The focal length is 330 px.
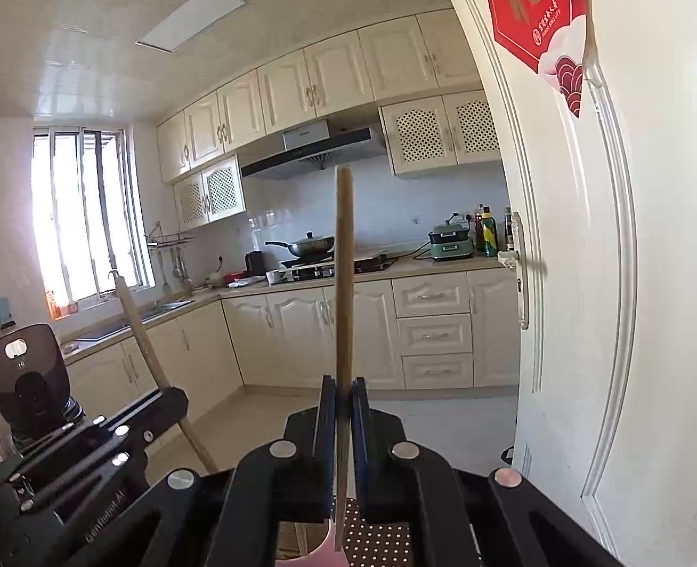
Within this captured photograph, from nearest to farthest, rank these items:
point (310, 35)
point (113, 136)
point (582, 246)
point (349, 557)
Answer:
point (349, 557) → point (582, 246) → point (310, 35) → point (113, 136)

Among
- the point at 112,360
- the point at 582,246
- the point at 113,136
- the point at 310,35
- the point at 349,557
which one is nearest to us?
the point at 349,557

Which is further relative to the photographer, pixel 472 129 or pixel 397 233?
pixel 397 233

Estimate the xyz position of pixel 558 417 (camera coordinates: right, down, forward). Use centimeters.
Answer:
(35.8, 21.9, 44.2)

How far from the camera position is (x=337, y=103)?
67.85 inches

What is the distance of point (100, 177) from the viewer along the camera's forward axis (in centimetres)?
181.7

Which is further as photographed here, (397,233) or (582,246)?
(397,233)

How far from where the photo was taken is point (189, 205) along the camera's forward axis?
7.844ft

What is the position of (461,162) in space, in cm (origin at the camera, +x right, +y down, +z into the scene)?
(62.8, -67.8, 168.4)

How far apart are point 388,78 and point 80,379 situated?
87.08 inches

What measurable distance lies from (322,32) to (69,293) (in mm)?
2274

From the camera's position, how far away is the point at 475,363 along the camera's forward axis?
163.9 cm

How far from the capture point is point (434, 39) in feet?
4.748

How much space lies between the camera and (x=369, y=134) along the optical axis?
64.95 inches

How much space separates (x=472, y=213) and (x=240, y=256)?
5.891ft

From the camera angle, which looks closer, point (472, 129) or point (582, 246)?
point (582, 246)

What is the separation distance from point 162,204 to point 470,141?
2.282 m

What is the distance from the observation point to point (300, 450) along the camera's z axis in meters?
0.077

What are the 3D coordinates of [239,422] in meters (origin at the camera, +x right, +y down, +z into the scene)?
(-0.661, 0.837, 1.794)

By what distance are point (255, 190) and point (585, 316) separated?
2306 millimetres

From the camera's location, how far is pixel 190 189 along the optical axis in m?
2.350

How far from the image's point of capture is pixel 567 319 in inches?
16.50

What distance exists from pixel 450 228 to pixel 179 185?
2.112 meters
